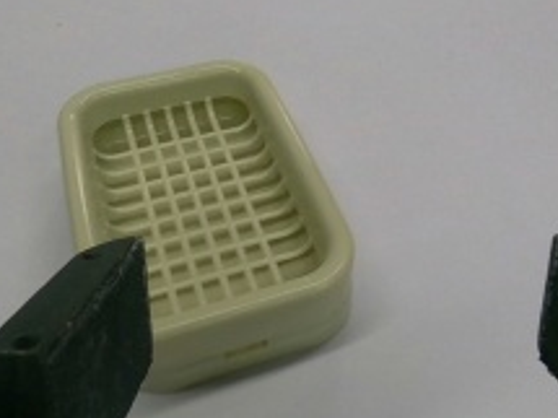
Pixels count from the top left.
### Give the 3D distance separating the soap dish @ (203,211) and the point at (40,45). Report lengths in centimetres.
16.4 centimetres

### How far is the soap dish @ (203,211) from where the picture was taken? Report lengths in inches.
8.0 inches

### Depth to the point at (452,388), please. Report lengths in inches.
7.0 inches

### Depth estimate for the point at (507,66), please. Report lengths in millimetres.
293 millimetres

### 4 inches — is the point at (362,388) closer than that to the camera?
no

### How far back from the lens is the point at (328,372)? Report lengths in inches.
7.2 inches

